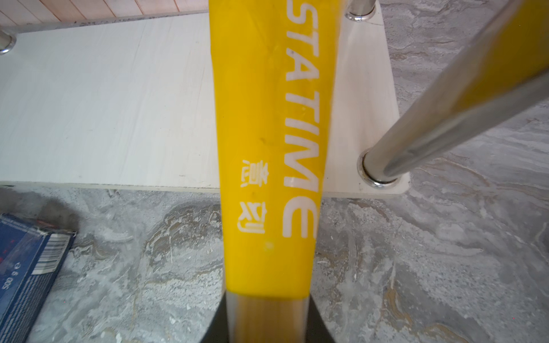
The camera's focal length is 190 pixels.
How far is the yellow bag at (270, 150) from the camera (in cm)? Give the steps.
Actual size ≈ 4.4 cm
Endpoints: (218, 150), (326, 150)
Size in pixels = 326 - 218 = 108 px
Distance from the camera = focal length × actual size / size in pixels = 190 × 4.4 / 108 = 7.7 cm
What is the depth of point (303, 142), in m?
0.072
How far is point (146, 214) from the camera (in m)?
0.233
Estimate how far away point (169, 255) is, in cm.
21.5
